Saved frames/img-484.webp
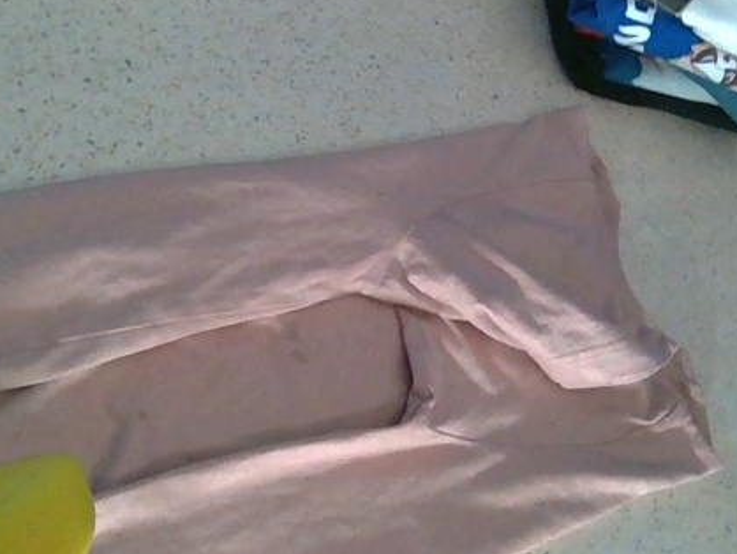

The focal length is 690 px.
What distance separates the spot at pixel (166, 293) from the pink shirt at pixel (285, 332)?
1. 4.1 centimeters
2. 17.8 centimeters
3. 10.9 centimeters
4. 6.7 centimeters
4
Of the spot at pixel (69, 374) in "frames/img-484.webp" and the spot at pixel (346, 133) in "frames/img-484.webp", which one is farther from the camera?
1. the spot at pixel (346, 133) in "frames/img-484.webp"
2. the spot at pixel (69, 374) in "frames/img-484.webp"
1
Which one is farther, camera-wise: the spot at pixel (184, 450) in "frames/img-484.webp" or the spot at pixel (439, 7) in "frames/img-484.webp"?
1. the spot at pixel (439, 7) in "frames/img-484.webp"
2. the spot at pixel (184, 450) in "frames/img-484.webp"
1
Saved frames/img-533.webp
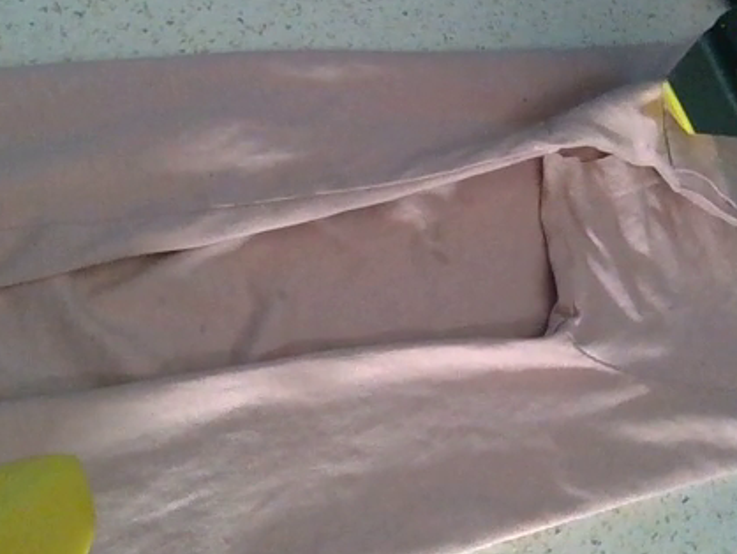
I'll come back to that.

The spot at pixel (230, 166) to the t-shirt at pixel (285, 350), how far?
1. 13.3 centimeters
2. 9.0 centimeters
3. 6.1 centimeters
2
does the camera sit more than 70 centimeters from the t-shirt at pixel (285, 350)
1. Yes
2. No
2
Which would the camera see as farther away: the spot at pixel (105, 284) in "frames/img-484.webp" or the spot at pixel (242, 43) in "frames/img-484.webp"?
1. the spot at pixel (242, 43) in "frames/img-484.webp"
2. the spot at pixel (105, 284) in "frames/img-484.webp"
1
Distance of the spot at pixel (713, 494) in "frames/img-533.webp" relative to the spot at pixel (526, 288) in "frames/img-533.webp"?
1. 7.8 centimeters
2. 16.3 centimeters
2
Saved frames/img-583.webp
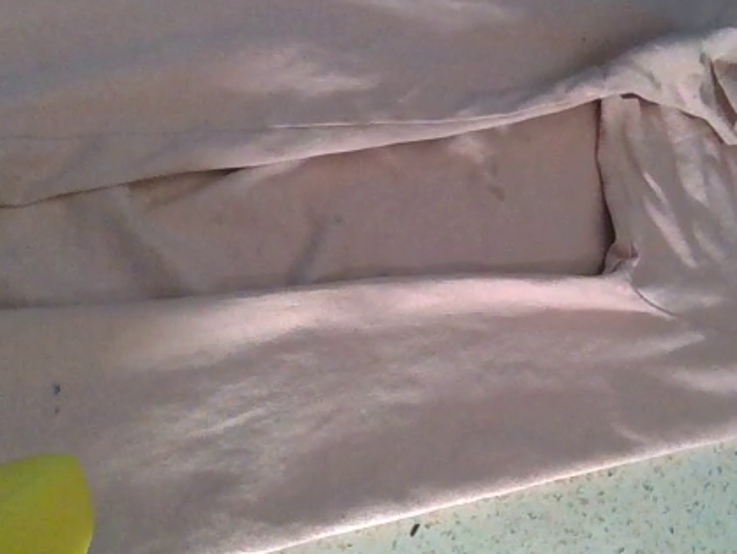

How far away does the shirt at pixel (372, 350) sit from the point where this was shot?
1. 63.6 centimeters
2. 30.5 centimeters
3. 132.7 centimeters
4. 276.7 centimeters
2
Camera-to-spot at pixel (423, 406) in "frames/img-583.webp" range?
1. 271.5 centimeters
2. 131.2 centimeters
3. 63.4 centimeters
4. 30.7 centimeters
4
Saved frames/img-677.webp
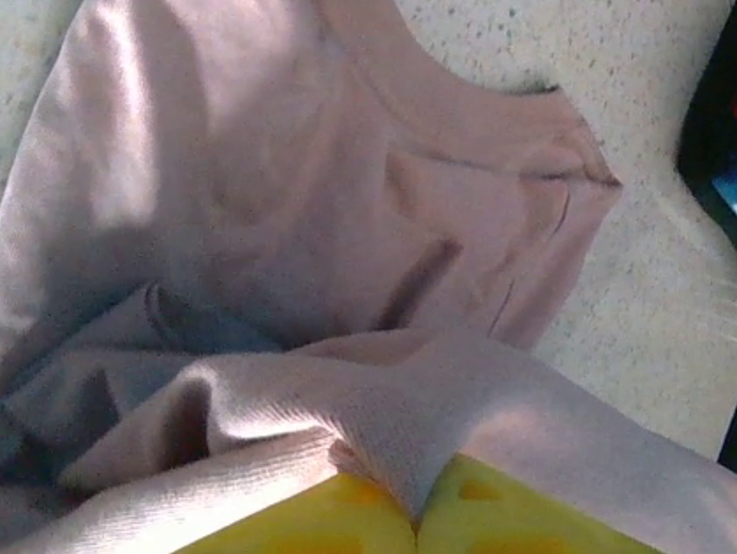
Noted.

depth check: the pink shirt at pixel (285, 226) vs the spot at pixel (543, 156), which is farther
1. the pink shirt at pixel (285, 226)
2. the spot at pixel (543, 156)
2
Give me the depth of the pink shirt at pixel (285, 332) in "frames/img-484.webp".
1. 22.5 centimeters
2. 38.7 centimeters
2
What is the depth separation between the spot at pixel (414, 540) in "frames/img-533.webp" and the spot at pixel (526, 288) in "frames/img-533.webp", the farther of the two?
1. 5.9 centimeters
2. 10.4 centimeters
1
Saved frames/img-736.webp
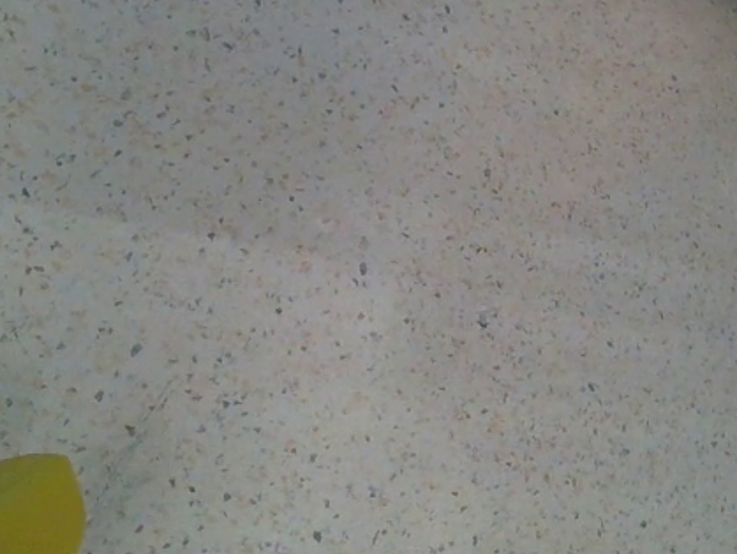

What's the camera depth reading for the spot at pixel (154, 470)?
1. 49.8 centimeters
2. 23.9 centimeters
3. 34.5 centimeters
2
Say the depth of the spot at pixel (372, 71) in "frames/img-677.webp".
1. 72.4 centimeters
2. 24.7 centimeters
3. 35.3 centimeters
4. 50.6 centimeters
2
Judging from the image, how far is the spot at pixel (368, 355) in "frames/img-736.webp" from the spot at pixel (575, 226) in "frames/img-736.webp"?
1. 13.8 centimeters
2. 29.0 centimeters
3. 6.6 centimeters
1
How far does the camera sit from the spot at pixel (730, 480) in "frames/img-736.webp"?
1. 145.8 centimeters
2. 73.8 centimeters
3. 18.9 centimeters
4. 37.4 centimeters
4
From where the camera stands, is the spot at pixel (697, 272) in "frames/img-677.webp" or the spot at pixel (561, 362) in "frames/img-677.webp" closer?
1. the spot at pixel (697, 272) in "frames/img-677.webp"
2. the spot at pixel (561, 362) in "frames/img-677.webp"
2
